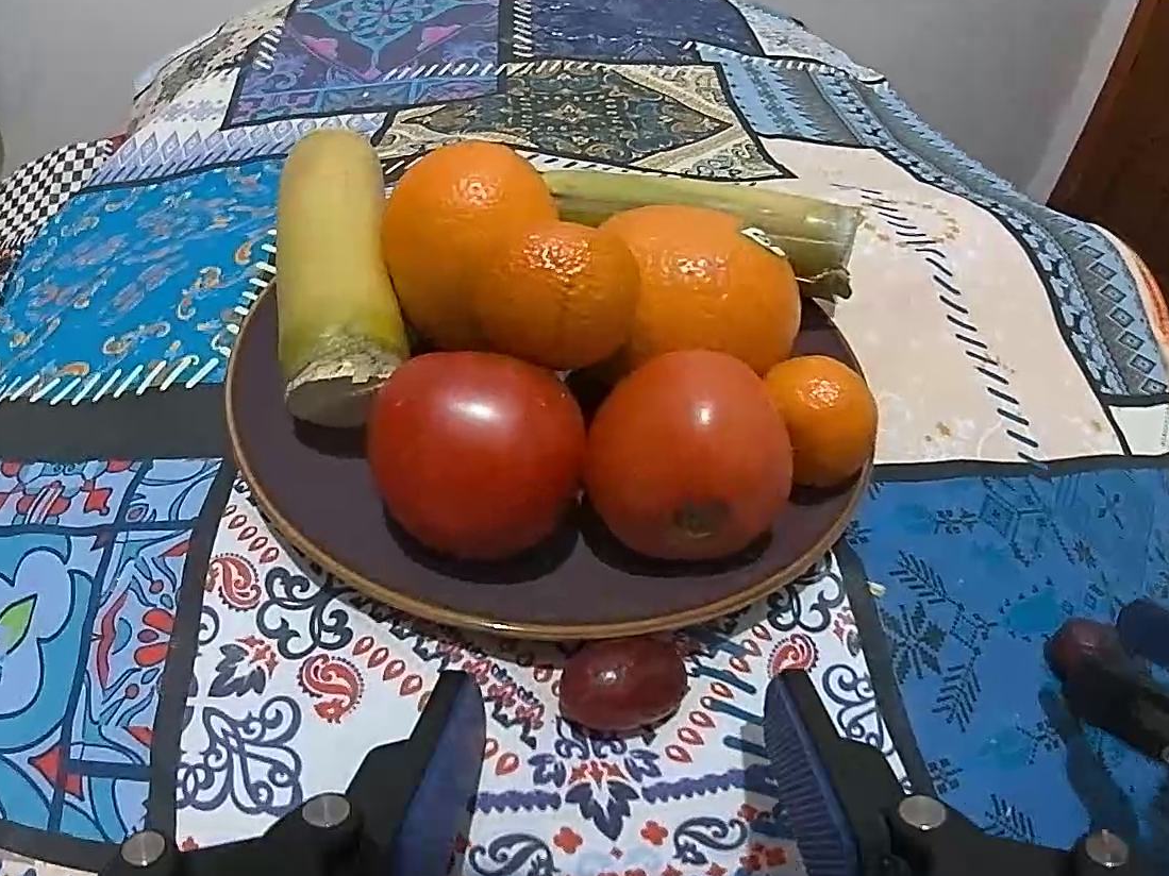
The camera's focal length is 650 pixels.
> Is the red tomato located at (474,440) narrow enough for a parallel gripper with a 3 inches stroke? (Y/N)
Y
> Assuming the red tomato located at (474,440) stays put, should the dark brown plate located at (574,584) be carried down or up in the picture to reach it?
Up
